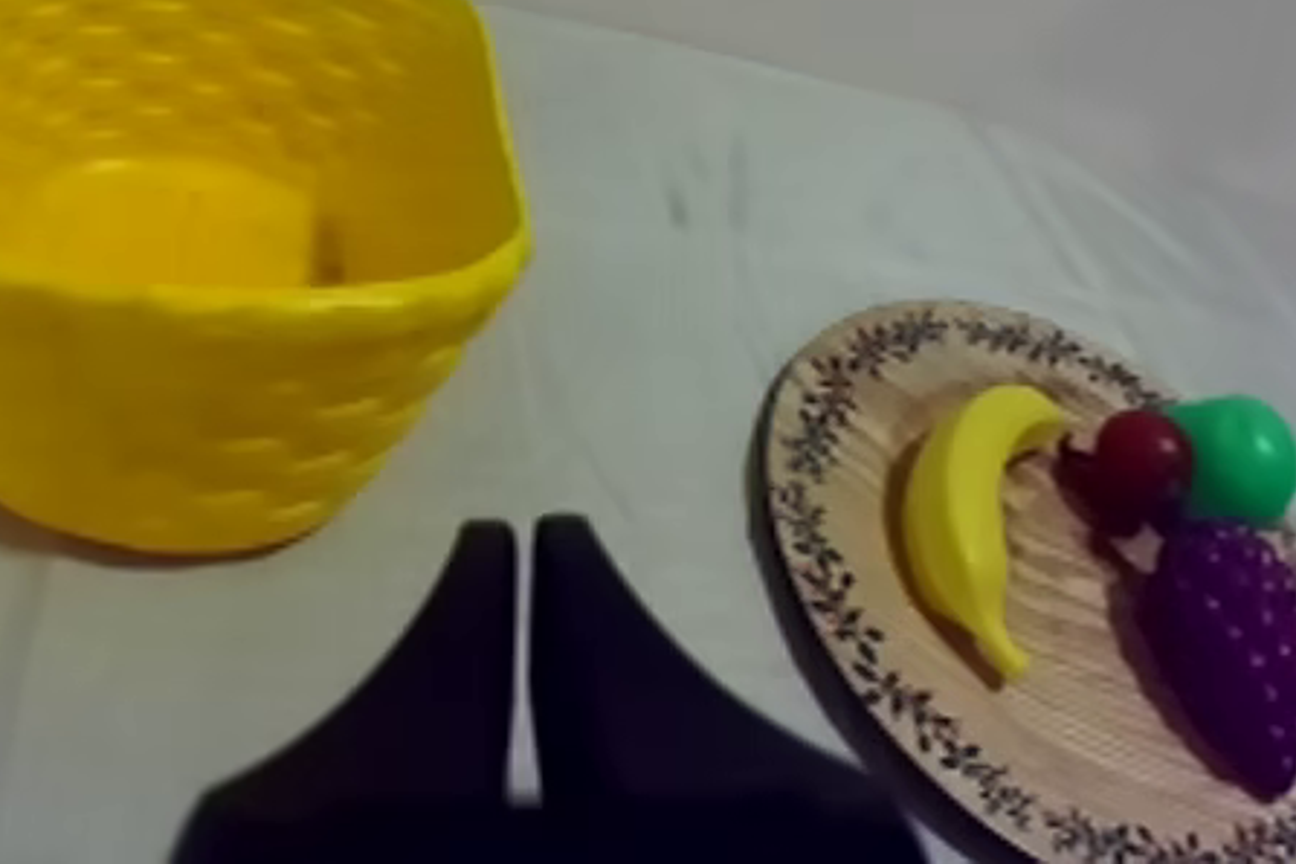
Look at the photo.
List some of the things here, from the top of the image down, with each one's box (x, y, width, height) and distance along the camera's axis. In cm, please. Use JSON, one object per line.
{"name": "yellow toy banana", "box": [902, 386, 162, 295], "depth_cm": 36.6}
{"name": "red toy cherry", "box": [1079, 409, 116, 127], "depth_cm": 41.9}

